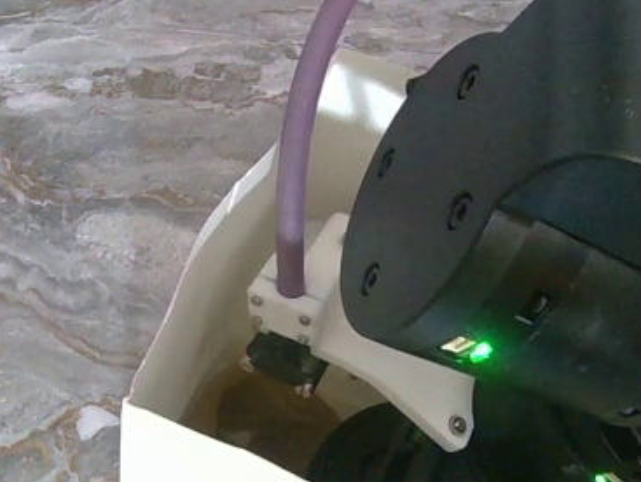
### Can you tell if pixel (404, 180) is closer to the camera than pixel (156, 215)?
yes

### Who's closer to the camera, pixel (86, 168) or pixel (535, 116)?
pixel (535, 116)

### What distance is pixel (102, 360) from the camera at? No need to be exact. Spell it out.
sixteen inches

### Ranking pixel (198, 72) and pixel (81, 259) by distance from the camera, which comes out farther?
pixel (198, 72)

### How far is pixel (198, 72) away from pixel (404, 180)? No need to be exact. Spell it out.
seventeen inches

